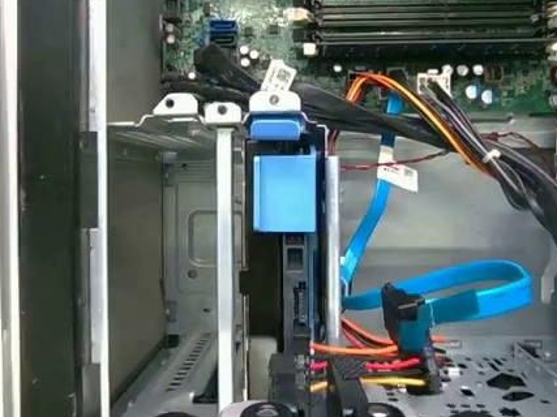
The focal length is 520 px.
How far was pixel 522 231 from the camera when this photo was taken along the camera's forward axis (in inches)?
12.92

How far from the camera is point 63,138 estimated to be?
16.3cm

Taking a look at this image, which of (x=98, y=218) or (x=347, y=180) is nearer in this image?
(x=98, y=218)

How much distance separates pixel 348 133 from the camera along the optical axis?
28.9 cm

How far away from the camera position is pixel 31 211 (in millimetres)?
164

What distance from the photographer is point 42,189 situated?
0.163 m

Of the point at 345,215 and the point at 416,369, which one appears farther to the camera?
the point at 345,215

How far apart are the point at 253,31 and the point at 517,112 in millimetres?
168

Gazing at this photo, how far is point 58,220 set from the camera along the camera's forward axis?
164 millimetres

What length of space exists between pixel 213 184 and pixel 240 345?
16.2 cm

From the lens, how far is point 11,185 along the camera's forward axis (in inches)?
13.59

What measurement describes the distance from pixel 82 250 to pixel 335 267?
0.284 ft

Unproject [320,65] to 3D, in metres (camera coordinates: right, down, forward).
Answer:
(0.025, -0.087, 0.310)

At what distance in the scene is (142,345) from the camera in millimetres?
273

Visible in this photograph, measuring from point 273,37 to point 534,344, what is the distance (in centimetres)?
25.1

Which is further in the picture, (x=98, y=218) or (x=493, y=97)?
(x=493, y=97)

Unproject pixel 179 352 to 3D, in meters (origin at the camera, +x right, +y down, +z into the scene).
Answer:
(-0.053, 0.077, 0.281)
